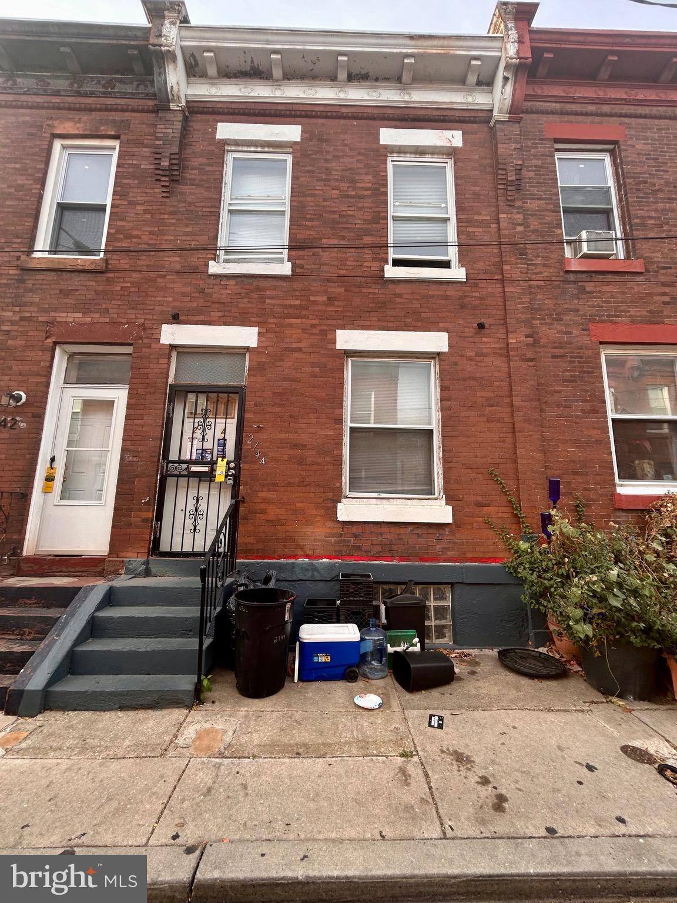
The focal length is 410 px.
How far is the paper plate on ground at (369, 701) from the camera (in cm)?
370.3
